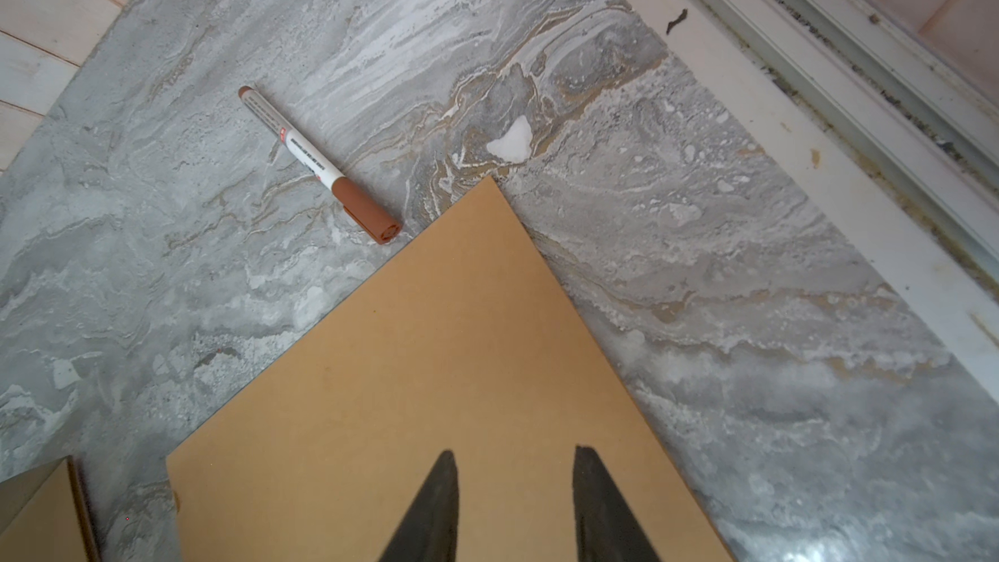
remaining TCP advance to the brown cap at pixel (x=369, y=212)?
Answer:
0.109 m
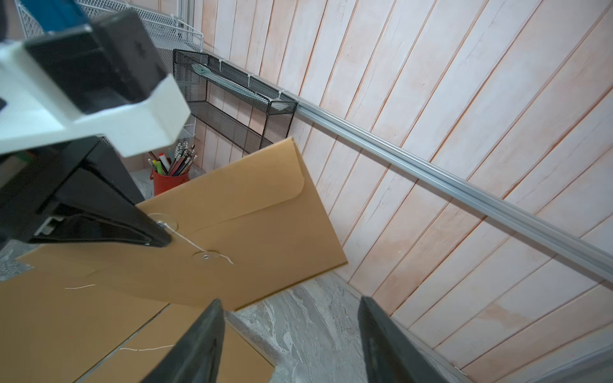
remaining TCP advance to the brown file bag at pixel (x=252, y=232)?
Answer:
0.087 m
